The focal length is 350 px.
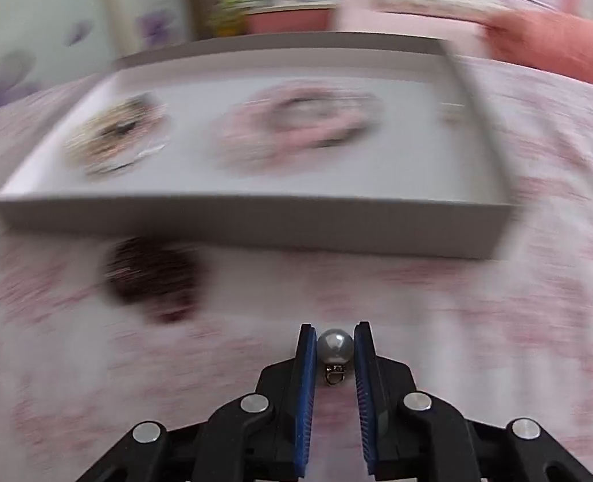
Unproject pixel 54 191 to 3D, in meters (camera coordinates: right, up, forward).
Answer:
(-0.183, 0.037, 0.218)

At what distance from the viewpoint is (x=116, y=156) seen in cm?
23.0

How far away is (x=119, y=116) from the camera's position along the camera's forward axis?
259mm

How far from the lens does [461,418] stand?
6.5cm

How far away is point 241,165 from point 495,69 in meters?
0.270

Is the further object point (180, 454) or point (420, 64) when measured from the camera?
point (420, 64)

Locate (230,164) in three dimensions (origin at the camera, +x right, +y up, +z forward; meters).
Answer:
(-0.039, 0.045, 0.205)

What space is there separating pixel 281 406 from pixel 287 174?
0.136 m

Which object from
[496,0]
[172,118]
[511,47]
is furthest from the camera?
[496,0]

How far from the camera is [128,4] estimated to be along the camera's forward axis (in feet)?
4.004

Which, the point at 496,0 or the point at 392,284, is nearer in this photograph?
the point at 392,284

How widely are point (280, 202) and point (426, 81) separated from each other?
0.200m

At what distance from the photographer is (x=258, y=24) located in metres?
1.639

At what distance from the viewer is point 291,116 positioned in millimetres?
221

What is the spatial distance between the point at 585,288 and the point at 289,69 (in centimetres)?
27.2

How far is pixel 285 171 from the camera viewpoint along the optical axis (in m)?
0.195

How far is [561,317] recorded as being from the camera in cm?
11.9

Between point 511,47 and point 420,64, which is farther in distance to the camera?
point 511,47

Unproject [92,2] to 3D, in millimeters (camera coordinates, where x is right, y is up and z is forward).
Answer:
(-865, 956, 1014)

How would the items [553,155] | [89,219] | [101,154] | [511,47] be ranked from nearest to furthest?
[89,219]
[553,155]
[101,154]
[511,47]

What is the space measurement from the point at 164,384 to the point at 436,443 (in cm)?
10.5

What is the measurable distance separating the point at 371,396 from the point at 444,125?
0.193 m

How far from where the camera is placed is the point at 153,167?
0.215 metres
